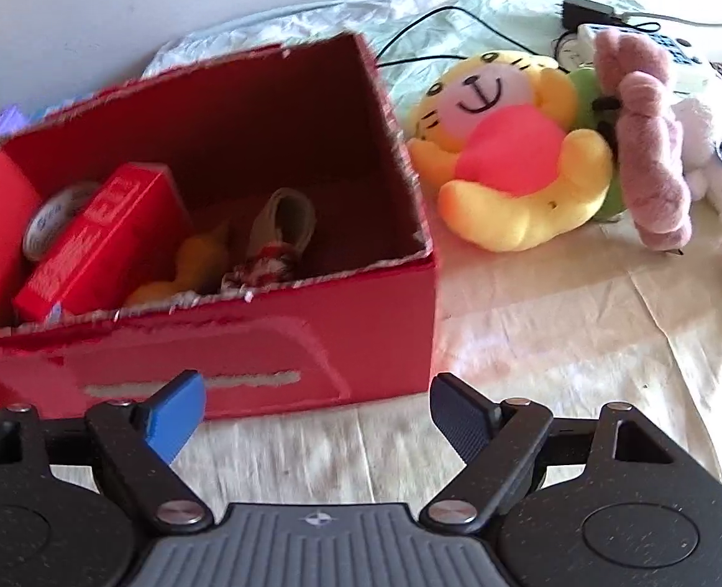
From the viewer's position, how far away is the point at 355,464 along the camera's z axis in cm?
25.6

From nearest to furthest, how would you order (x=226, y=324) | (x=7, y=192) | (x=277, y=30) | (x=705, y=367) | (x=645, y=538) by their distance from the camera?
(x=645, y=538)
(x=226, y=324)
(x=705, y=367)
(x=7, y=192)
(x=277, y=30)

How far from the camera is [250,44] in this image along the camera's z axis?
0.540 meters

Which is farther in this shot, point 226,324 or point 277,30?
point 277,30

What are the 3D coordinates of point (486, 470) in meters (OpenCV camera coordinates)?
(0.021, 0.029, 0.070)

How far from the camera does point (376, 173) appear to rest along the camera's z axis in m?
0.371

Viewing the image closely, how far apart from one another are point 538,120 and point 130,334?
0.931ft

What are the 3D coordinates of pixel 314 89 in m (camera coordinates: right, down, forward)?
(-0.031, -0.141, 0.299)

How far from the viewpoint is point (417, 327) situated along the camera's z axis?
0.204 metres

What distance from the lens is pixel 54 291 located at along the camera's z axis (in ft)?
0.776

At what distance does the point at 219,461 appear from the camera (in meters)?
0.263

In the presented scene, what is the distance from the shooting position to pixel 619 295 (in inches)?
11.58

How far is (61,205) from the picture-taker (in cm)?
33.2

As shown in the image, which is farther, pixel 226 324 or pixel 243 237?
pixel 243 237

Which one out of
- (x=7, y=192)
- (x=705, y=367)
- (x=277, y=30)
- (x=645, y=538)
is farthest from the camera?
(x=277, y=30)

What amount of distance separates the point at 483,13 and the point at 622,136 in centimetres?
37.5

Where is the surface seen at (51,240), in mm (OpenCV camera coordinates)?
(-268, -43, 336)

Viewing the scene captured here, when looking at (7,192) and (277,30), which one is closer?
(7,192)

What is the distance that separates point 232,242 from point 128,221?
9.4 centimetres

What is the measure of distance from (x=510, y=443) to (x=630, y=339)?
24.9 cm

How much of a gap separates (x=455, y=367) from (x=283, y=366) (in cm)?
11.6

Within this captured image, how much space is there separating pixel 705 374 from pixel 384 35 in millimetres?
508

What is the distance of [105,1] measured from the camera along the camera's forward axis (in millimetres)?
518
